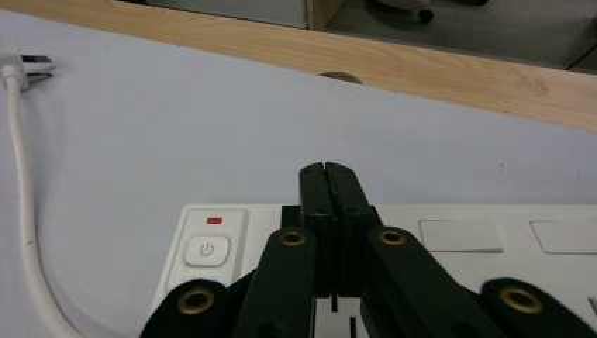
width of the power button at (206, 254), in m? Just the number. 0.012
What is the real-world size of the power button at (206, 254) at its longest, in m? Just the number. 0.017
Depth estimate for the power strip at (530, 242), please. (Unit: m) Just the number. 0.118
